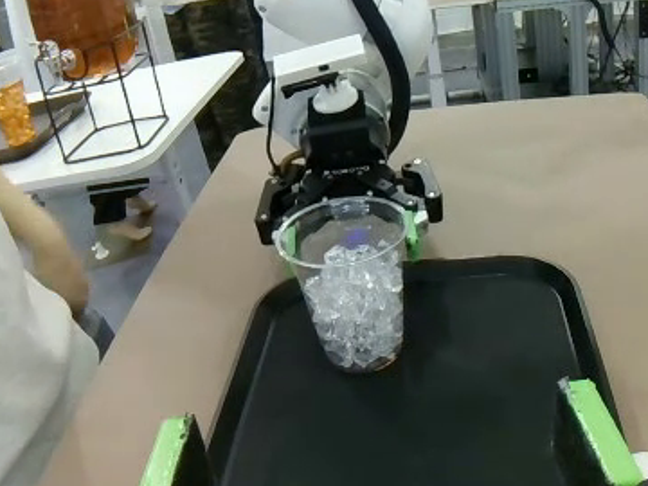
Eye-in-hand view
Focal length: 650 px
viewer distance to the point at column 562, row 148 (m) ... 0.72
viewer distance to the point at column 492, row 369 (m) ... 0.45
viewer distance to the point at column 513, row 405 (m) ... 0.41
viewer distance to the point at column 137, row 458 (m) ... 0.44
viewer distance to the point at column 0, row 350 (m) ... 0.48
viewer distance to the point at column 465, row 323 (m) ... 0.50
